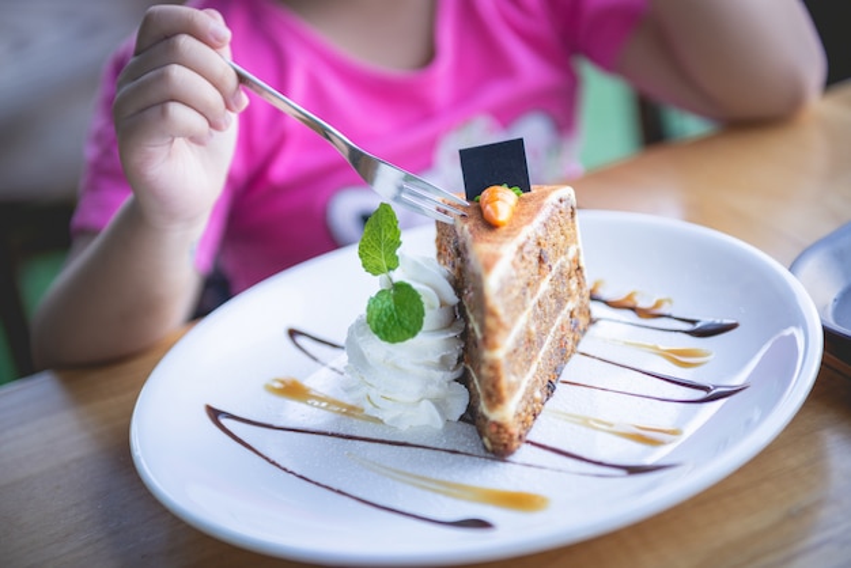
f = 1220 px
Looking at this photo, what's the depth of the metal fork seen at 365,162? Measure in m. 0.480 m
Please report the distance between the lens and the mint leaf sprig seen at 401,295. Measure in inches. 17.9 in
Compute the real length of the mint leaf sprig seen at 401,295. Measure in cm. 5.1 cm
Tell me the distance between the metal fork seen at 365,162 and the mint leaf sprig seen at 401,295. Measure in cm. 6.0 cm
